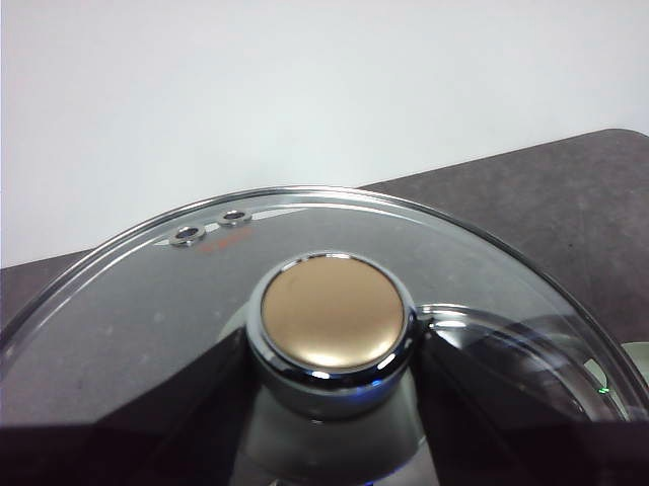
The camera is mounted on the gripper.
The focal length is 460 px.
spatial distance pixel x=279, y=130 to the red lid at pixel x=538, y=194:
Not in this picture
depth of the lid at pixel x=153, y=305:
17.8 cm
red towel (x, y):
Can't see any red towel
